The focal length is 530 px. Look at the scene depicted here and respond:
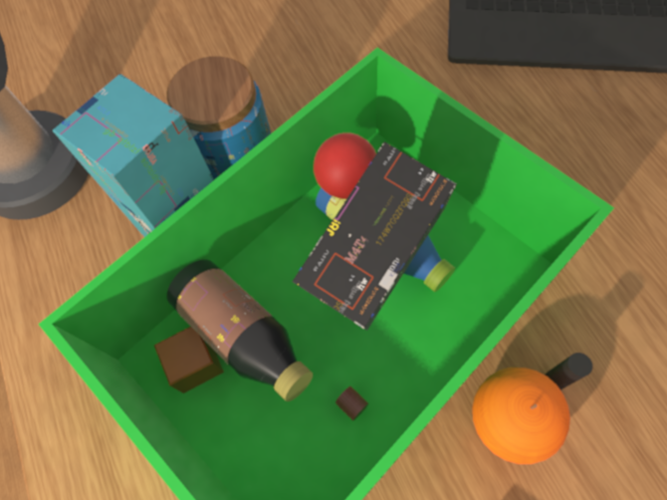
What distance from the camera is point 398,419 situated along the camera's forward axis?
474 millimetres

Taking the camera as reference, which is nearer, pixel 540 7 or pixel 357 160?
pixel 357 160

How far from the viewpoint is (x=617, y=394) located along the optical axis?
474mm

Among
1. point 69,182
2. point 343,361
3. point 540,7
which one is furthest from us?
point 540,7

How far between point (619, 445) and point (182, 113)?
477 millimetres

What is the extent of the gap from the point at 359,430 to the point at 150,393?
0.198 meters

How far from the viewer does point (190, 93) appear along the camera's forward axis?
467mm

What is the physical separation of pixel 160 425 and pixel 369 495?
18.6 cm

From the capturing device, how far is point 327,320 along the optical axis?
518 millimetres

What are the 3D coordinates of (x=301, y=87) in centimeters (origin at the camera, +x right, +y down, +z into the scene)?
(-3.9, -19.9, 64.9)

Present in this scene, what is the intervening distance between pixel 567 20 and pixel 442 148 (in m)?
0.287

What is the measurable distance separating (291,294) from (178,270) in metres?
0.111

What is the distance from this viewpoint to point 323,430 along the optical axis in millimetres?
474

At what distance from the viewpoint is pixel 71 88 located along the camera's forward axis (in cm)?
66.9

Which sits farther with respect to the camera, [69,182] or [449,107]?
[69,182]

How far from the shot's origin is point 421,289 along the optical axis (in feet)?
1.723

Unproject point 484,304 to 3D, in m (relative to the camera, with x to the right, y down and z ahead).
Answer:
(0.148, 0.053, 0.515)

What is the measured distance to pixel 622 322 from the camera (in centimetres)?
50.2

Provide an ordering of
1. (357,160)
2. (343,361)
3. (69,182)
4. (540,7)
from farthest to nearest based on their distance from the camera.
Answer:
(540,7) → (69,182) → (343,361) → (357,160)

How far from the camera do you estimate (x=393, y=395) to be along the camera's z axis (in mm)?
483

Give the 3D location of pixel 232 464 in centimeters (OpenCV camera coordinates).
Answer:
(-8.9, 18.9, 46.7)

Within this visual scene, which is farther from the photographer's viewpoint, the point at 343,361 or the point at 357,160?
the point at 343,361

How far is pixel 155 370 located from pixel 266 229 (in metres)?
0.177
